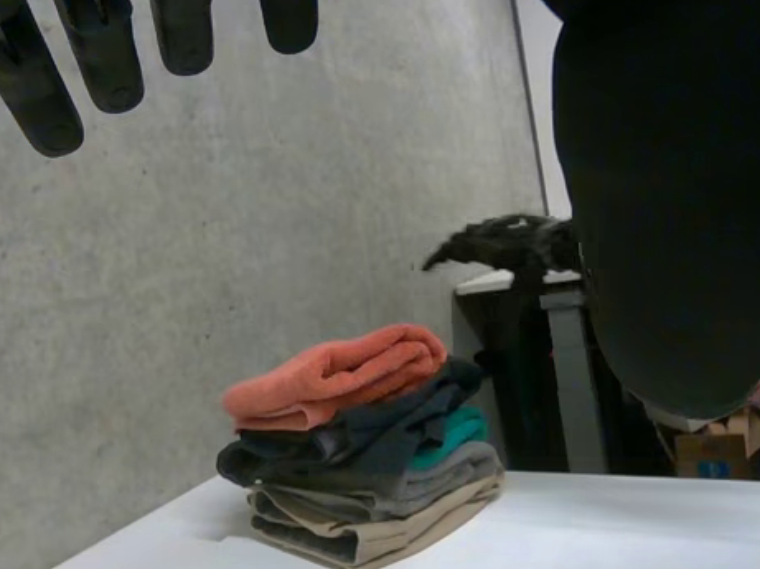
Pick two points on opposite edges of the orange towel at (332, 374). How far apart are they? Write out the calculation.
Real size ≈ 6.8 cm
Edges: (321, 344), (346, 407)
Apparent size = sqrt((346 - 321)^2 + (407 - 344)^2) = 68 px
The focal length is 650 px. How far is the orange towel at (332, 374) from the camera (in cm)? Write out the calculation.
Depth = focal length * real size / apparent size = 650 * 6.8 / 68 = 65.0 cm
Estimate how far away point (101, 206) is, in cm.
87.1
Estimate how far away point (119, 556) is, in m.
0.75
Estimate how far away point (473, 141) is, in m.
2.09
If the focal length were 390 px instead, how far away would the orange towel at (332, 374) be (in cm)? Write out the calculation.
Depth = focal length * real size / apparent size = 390 * 6.8 / 68 = 39.0 cm
